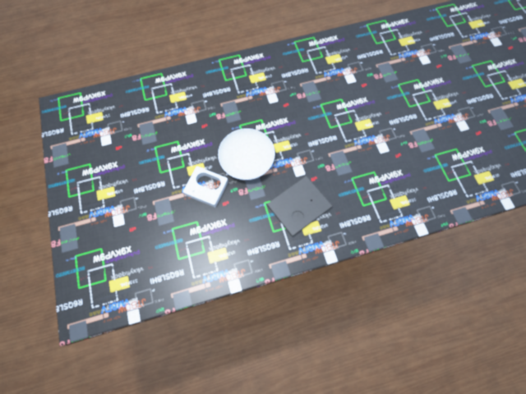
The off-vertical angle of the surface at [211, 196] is 89 deg.
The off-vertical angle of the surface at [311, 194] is 90 deg.
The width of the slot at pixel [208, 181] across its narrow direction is 3.3 cm.
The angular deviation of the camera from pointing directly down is 20 deg.
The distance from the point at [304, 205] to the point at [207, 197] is 20.9 cm.
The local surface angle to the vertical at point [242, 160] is 90 deg.
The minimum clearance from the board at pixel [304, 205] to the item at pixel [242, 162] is 5.7 cm.
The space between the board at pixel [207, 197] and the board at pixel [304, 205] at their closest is 10.1 cm.
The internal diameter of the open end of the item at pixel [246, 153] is 12.1 cm.
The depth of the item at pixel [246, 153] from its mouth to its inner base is 3.2 cm.
